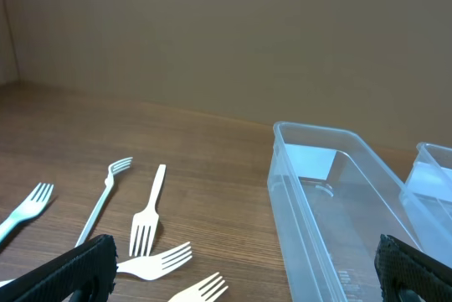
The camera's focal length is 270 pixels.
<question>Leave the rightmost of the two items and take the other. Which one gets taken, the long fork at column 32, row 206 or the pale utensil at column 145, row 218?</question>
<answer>the long fork</answer>
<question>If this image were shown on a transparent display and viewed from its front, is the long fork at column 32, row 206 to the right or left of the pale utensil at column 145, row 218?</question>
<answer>left</answer>
